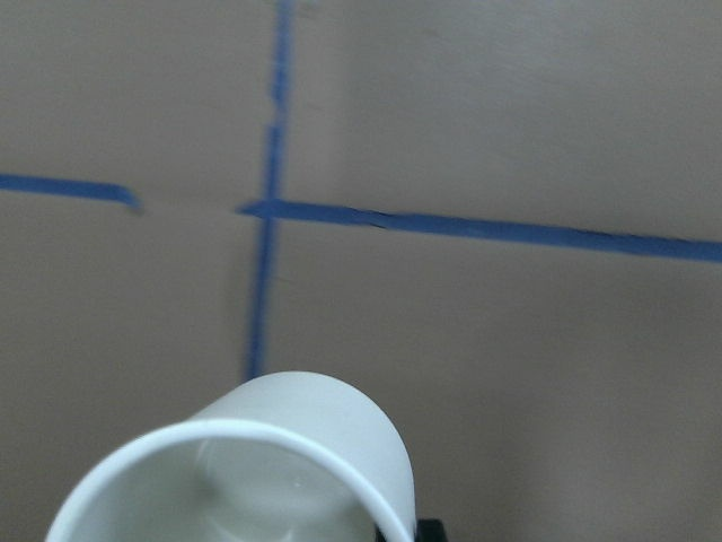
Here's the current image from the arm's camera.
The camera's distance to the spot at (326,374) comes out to 281 millimetres.
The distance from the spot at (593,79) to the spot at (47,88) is 310 millimetres.
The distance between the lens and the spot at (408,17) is 279 millimetres.
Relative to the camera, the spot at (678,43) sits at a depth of 257 millimetres.
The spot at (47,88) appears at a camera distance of 312 millimetres.
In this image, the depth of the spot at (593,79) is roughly 263 millimetres.
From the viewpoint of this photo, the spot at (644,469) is 254 millimetres away.
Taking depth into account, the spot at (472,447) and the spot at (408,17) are 228 millimetres apart.
